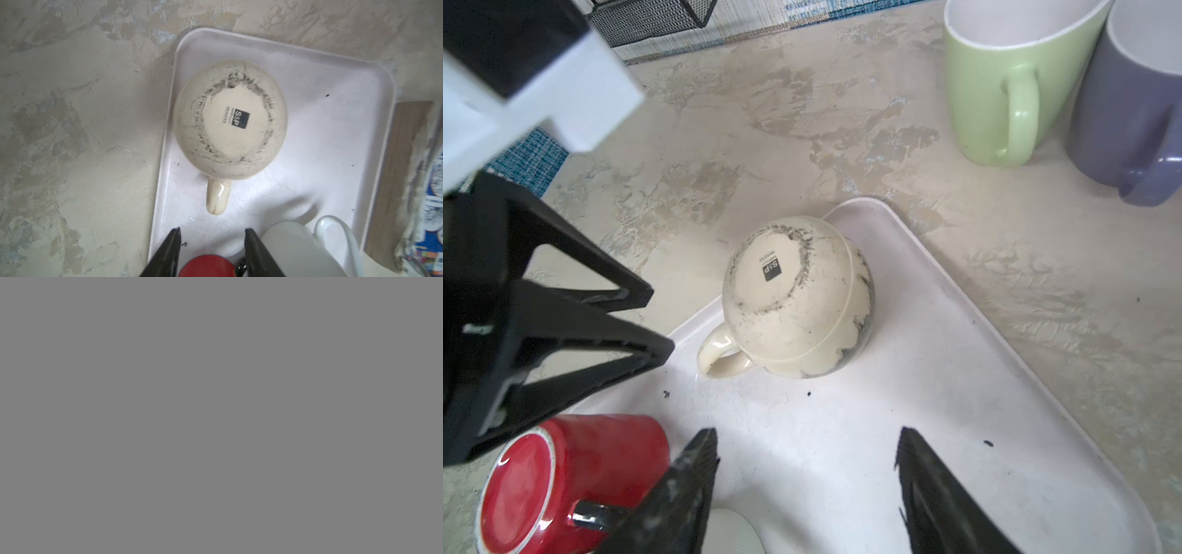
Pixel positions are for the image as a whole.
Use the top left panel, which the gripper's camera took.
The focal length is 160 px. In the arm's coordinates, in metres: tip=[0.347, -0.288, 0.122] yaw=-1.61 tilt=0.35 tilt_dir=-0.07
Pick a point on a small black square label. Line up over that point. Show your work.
Small black square label: pixel (241, 119)
Where the gripper would land: (210, 188)
Gap right in the picture ≈ 0.022 m
Gap up in the picture ≈ 0.059 m
Picture right, in the arm's axes = (cos(yaw), sin(yaw)) = (cos(-1.61), sin(-1.61)) = (-0.039, -0.999)
Picture up, in the arm's axes = (-sin(yaw), cos(yaw)) = (0.999, -0.039)
Move = gap right × picture right + gap up × picture up = 0.022 × (-0.039, -0.999) + 0.059 × (0.999, -0.039) = (0.058, -0.024) m
New position = tip + move = (0.347, -0.288) + (0.058, -0.024) = (0.405, -0.312) m
Distance to move = √(0.058² + (-0.024)²) = 0.063 m
Lined up before the move (within 0.02 m)? 0.063 ≥ 0.02, so no
